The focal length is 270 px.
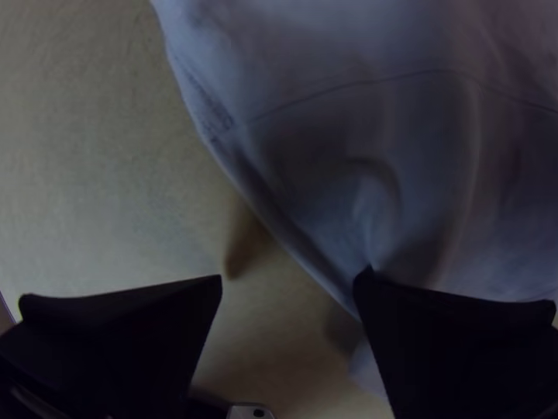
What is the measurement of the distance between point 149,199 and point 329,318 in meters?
0.101

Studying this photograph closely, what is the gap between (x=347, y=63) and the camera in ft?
0.297

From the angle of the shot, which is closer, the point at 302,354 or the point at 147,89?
the point at 147,89

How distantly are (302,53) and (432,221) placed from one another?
0.088 metres

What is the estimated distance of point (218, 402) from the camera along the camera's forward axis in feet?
0.481

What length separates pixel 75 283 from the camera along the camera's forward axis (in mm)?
136

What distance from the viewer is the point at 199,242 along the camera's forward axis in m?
0.116

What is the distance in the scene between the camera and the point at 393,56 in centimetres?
8.8

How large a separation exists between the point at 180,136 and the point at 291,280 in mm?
78

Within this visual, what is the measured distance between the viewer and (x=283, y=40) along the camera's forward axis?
8.9 cm

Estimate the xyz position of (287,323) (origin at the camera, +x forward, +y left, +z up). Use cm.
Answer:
(12.1, -0.4, -5.5)

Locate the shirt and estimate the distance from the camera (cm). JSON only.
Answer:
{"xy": [430, 178], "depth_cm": 9.9}

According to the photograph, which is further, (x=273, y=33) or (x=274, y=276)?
(x=274, y=276)

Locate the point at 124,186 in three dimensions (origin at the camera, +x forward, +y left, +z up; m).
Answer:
(0.114, 0.074, 0.011)

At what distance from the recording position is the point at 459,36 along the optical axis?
0.079 metres

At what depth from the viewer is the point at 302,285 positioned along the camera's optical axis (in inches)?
4.54

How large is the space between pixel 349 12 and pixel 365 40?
15mm

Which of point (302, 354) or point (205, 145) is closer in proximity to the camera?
point (205, 145)
